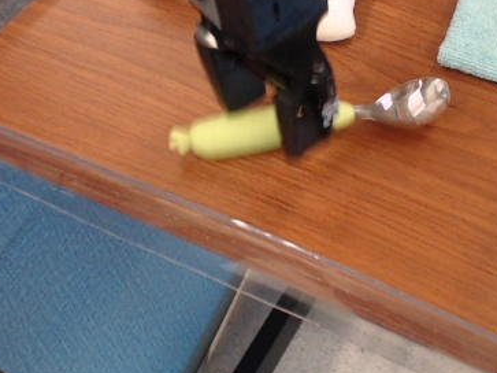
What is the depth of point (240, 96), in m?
0.45
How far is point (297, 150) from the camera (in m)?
0.41
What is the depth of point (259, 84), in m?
0.46
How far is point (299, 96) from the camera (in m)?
0.38
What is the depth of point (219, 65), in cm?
43.0
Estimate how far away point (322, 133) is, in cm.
41.9
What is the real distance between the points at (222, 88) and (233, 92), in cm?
0.8
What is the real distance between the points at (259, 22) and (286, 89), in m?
0.03
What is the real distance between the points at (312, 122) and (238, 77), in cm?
5.8
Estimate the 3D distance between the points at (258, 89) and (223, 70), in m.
0.03
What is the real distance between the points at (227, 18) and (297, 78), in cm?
4.5
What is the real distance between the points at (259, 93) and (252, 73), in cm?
1.5
